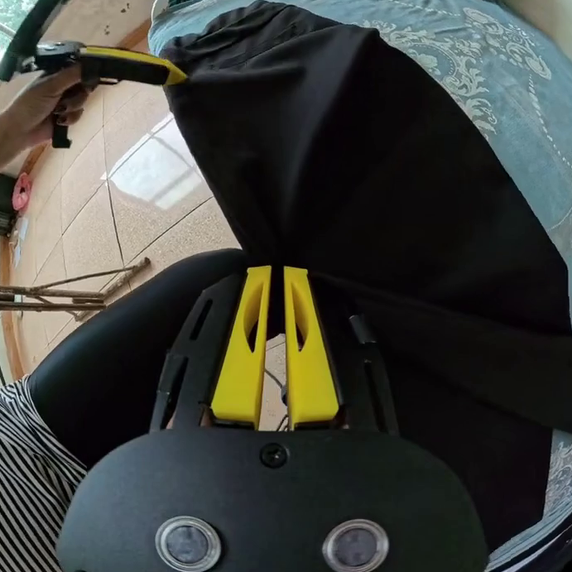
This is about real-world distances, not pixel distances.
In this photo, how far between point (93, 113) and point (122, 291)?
2084 millimetres

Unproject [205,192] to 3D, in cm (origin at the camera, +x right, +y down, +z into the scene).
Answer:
(-39.0, -45.4, 103.6)

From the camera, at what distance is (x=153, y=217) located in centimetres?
111.3

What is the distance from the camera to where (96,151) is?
133.1cm

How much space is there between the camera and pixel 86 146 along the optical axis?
1.389 meters

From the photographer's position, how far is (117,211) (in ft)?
3.922

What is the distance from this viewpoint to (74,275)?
1270 mm

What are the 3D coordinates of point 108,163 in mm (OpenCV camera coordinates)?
(-1318, -901, 1268)

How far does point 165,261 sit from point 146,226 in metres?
0.262

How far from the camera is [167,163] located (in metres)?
1.116

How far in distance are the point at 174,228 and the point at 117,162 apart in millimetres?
868

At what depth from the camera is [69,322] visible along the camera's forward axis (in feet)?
4.151

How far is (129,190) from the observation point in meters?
1.178

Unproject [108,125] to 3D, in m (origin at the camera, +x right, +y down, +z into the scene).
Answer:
(-1.500, -1.356, 1.327)

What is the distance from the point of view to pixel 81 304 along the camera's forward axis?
3.226 ft

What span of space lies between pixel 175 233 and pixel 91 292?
65.8 centimetres
